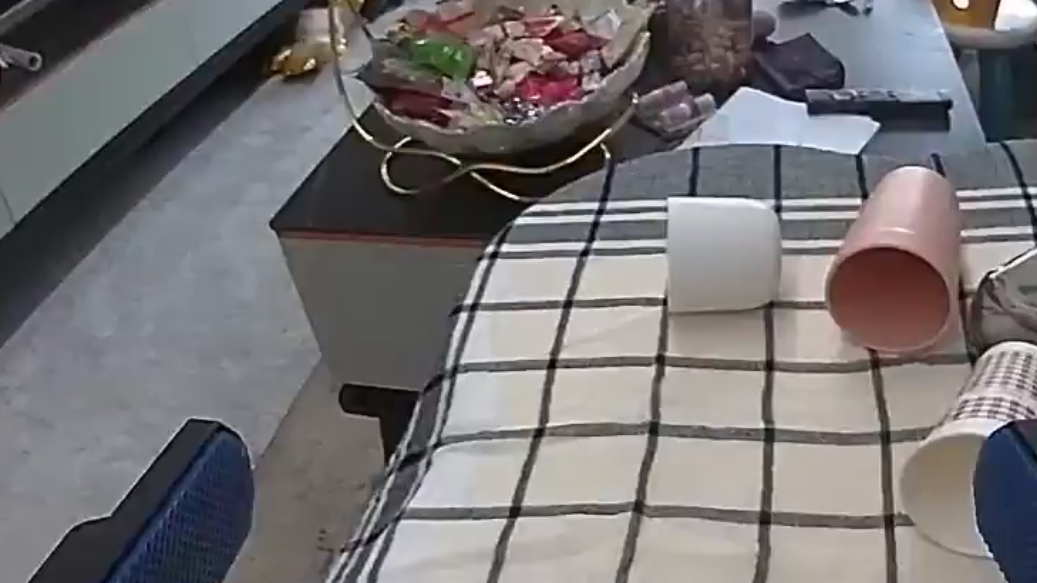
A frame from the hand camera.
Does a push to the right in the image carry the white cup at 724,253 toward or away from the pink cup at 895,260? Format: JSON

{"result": "toward"}

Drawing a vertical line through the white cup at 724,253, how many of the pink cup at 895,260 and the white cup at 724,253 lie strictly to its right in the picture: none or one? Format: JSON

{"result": "one"}

